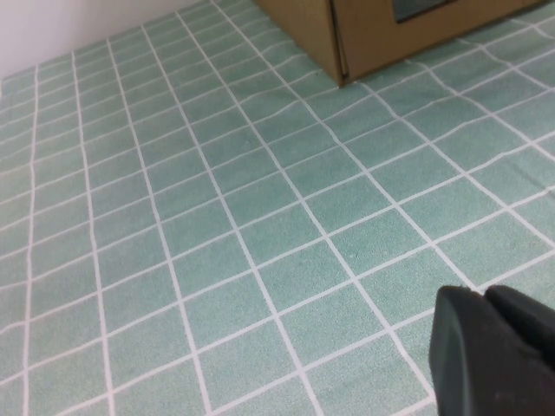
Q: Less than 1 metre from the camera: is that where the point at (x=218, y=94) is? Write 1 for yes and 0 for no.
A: 1
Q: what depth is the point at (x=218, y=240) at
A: ~0.335 metres.
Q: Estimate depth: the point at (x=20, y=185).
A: ~0.452 metres.
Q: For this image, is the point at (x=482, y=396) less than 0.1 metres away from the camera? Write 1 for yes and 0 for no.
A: 1
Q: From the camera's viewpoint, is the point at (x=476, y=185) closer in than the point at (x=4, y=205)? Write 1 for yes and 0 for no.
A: 1
